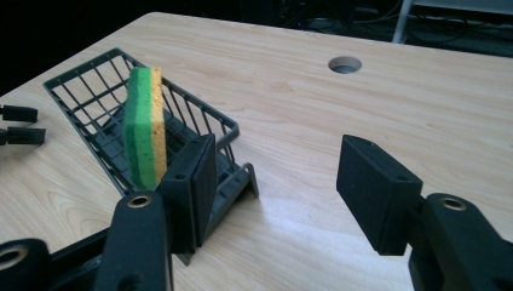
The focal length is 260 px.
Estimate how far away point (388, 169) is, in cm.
7.6
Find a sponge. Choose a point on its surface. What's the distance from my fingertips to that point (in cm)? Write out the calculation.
Where the fingertips would meet: pixel (276, 160), depth ≈ 11.2 cm
Sponge: pixel (143, 121), depth ≈ 18.7 cm
Ahead = object depth - fingertip depth = 18.7 - 11.2 = 7.5 cm
Right of the fingertips ≈ -8.9 cm
Down from the fingertips ≈ -2.3 cm
Total distance = sqrt(ahead^2 + right^2 + down^2) = sqrt(7.5^2 + (-8.9)^2 + (-2.3)^2) = 11.9 cm
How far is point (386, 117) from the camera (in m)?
0.318
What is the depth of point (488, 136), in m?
0.279
